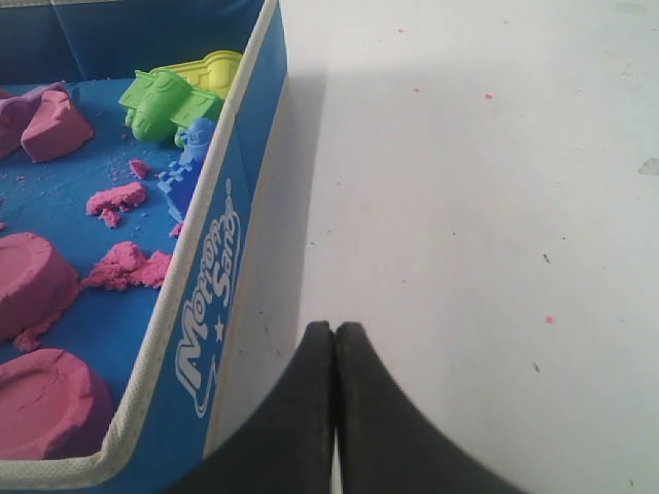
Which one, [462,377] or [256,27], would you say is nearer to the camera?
[462,377]

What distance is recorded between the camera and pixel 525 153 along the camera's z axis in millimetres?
374

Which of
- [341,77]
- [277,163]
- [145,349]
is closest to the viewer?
[145,349]

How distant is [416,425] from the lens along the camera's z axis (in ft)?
0.246

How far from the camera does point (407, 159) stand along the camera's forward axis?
0.380 metres

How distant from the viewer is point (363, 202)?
34.9 centimetres

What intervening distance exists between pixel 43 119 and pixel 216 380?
0.957 feet

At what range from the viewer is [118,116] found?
45.3 cm

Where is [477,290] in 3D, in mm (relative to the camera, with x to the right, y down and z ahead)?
(85, 38, 288)

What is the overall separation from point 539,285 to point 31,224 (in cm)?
34.1

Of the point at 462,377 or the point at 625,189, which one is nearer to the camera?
the point at 462,377

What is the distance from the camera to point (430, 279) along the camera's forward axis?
296 millimetres

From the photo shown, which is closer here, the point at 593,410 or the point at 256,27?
the point at 593,410

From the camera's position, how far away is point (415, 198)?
348 millimetres

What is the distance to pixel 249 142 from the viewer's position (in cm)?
32.6

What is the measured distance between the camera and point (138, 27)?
1.462 feet

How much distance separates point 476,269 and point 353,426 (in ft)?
0.782

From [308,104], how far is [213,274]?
247 millimetres

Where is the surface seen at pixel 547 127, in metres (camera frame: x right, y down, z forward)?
(0.171, -0.076, 0.397)

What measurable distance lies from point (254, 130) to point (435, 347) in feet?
0.595

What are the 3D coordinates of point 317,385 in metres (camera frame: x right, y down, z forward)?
(-0.002, 0.028, 0.087)

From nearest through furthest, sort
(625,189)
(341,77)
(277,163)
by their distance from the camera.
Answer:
1. (625,189)
2. (277,163)
3. (341,77)

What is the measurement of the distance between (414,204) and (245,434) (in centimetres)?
28.3
